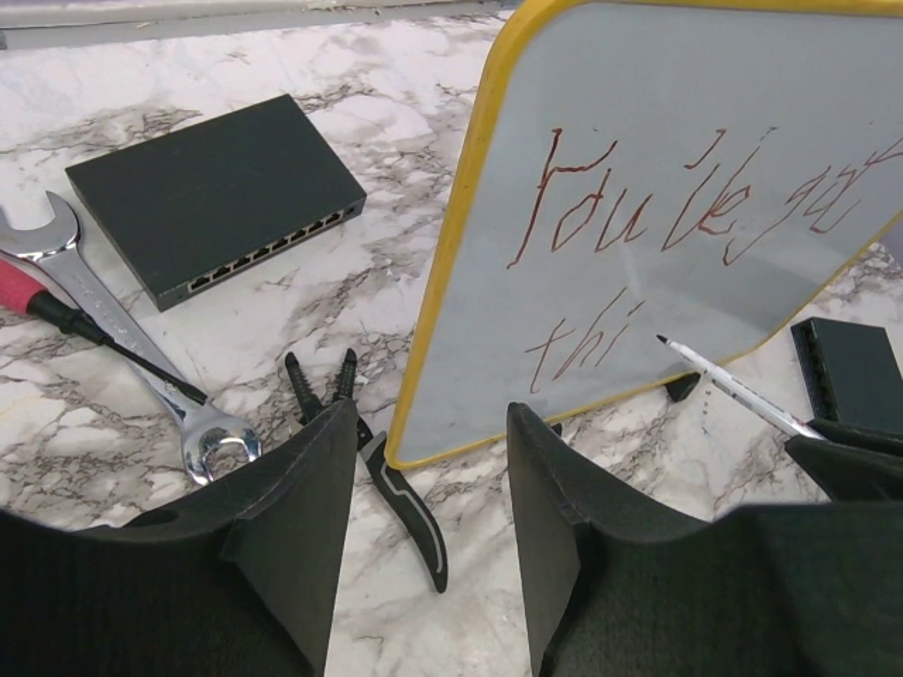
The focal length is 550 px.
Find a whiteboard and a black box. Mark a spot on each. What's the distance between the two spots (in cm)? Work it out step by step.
Whiteboard: pixel (692, 162), depth ≈ 21.5 cm
Black box: pixel (195, 203), depth ≈ 35.3 cm
Offset across the image ≈ 26.1 cm
Depth offset = 35.3 - 21.5 = 13.8 cm
Distance = √(offset across the image² + depth offset²) = √(26.1² + 13.8²) = 29.5 cm
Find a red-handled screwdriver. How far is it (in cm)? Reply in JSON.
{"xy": [23, 295], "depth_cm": 30.5}
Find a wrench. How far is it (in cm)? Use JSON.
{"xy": [48, 247], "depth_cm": 32.9}
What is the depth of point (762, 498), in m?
0.452
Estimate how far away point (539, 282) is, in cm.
23.7
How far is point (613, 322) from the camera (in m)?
0.303
